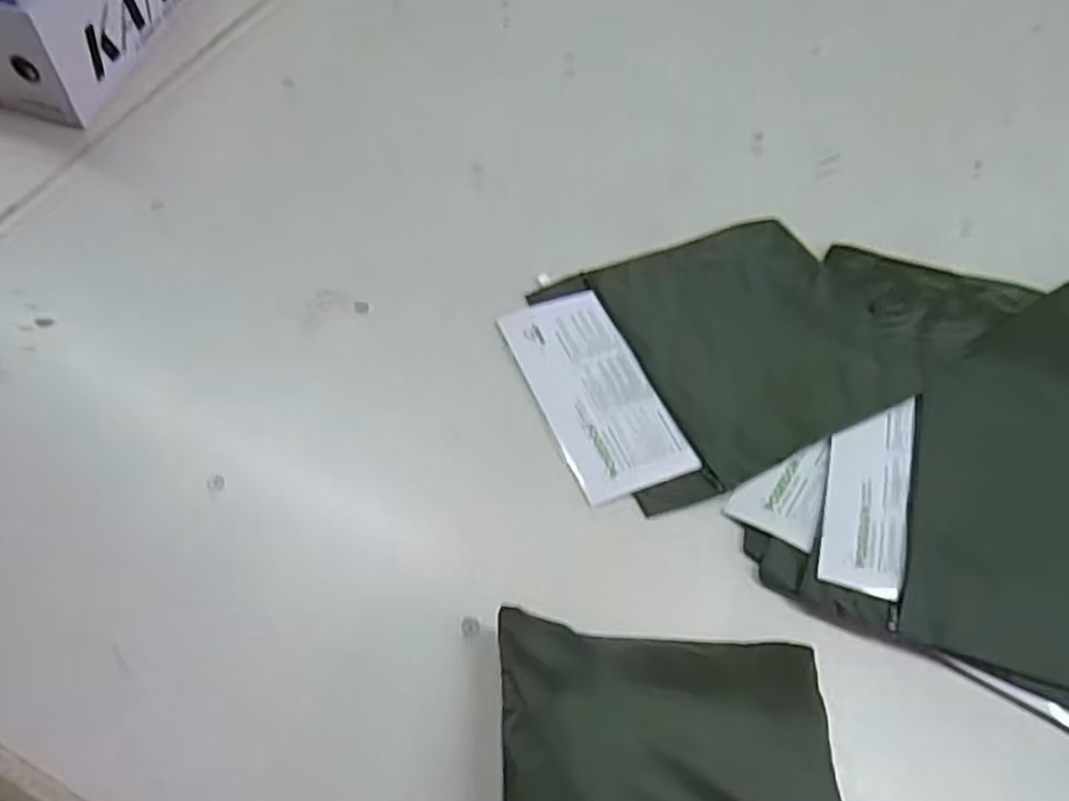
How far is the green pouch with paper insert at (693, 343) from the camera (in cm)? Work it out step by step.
Endpoints: (591, 501), (907, 343)
True size ≈ 33.1 cm
Size in the image = sqrt((907 - 591)^2 + (501 - 343)^2) = 353 px
Focal length ≈ 730 px
Distance from the camera = focal length * true size / size in the image = 730 * 33.1 / 353 = 68.5 cm
